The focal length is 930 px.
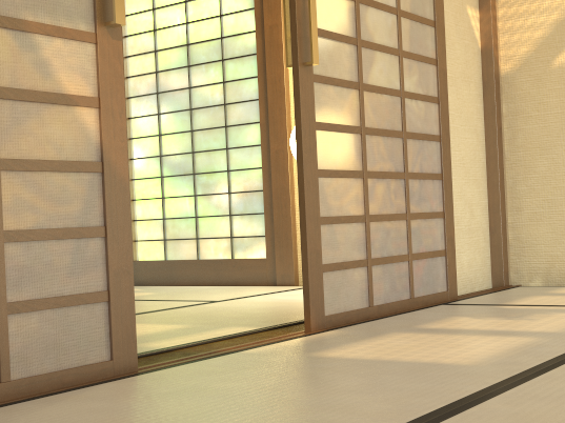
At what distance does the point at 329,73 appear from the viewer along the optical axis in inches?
144

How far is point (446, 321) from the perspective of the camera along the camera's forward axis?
3.59 meters

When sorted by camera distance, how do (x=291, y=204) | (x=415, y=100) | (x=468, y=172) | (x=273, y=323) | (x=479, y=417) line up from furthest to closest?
(x=291, y=204)
(x=468, y=172)
(x=415, y=100)
(x=273, y=323)
(x=479, y=417)

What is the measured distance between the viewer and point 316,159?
3523 mm

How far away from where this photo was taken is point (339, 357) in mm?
2772

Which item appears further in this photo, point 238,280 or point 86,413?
point 238,280

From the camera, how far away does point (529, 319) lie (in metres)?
3.54

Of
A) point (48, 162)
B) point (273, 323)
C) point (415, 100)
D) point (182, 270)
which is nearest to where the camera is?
point (48, 162)

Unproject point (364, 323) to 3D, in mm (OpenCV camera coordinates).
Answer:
(317, 435, 3632)

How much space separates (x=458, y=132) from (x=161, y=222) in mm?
2542

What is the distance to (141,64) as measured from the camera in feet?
22.1

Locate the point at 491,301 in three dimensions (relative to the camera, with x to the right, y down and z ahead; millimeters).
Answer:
(954, 412, 4311)

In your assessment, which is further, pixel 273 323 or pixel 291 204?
pixel 291 204

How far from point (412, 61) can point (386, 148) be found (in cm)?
50

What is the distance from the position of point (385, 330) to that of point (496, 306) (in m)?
0.88

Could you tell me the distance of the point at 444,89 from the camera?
14.8 ft

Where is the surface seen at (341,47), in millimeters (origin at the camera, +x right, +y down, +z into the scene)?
(233, -650, 3738)

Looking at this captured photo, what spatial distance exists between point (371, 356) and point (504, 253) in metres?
2.59

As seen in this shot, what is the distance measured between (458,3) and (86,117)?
116 inches

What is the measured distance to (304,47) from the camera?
3491 mm

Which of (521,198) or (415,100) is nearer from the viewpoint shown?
(415,100)

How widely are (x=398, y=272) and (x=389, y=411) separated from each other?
2119mm

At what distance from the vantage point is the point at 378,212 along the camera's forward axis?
3931mm
